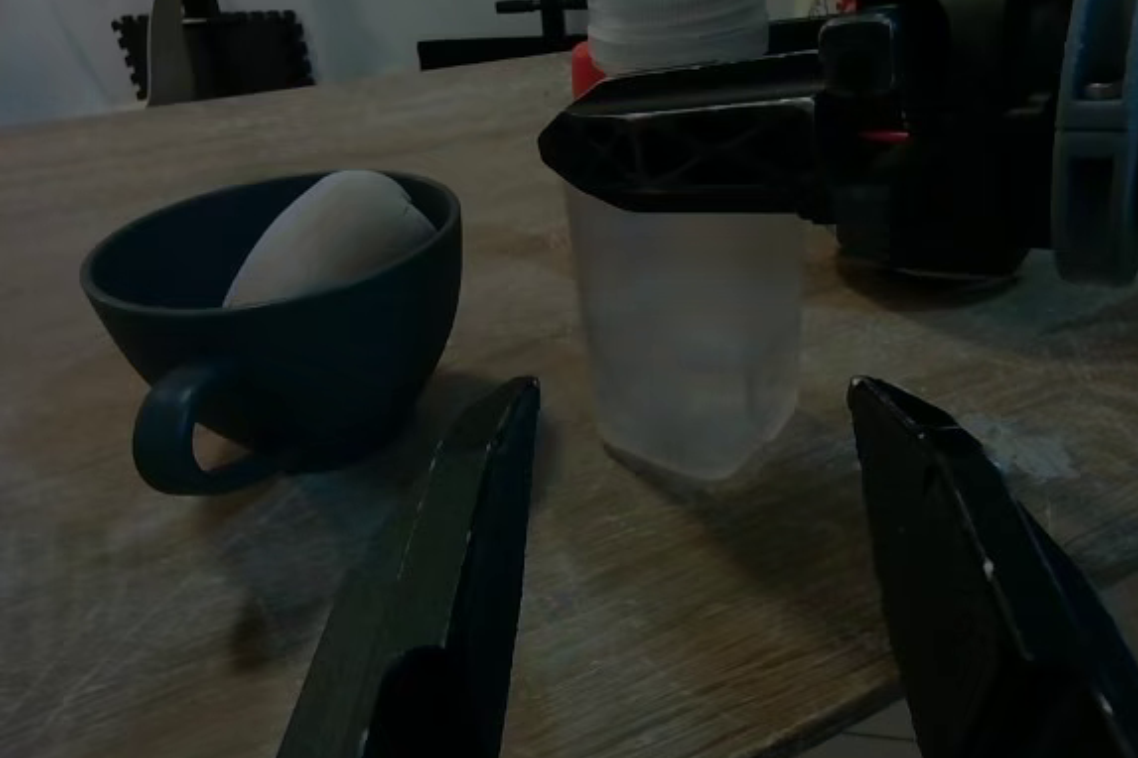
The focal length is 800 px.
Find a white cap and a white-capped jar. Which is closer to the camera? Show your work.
White cap: pixel (672, 8), depth ≈ 14.9 cm
White-capped jar: pixel (690, 296), depth ≈ 19.3 cm
Depths: 14.9 < 19.3
Closer: white cap
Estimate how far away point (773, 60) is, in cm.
14.0
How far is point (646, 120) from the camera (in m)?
0.143
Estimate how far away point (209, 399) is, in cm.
17.8
